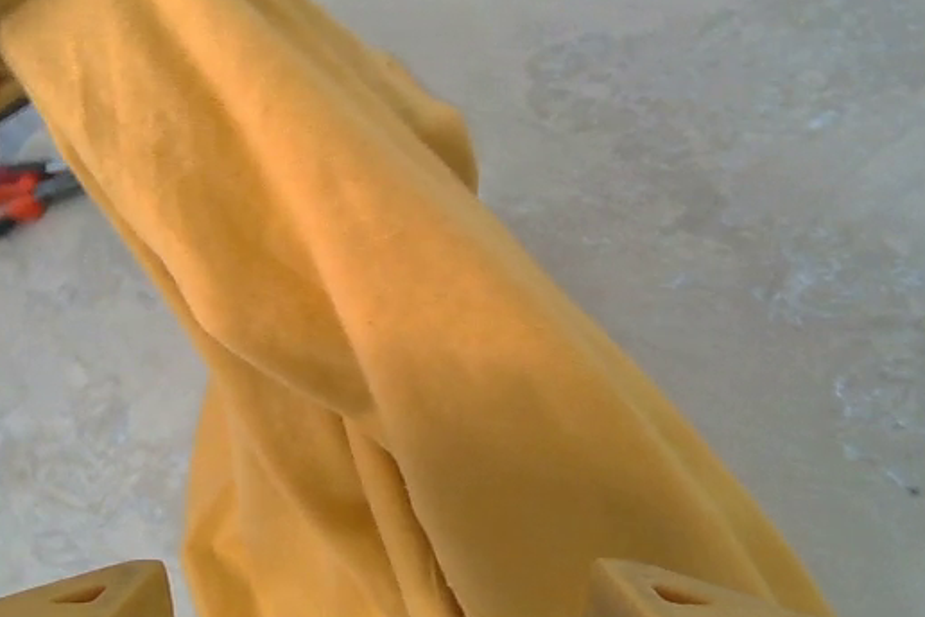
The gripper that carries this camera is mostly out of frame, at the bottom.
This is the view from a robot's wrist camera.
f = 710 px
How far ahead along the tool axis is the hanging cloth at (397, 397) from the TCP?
2.9cm

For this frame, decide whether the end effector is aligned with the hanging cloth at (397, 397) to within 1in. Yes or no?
Yes

